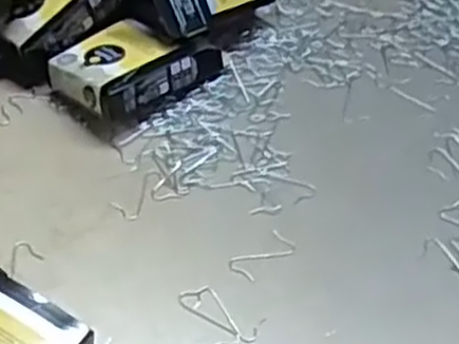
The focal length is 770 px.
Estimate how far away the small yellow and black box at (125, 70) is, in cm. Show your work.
Endpoints: (47, 71), (224, 65)
Actual span: about 10.1 cm
Span in pixels = sqrt((224 - 47)^2 + (71 - 65)^2) = 177 px
Depth = focal length * actual span / span in pixels = 770 * 10.1 / 177 = 43.9 cm
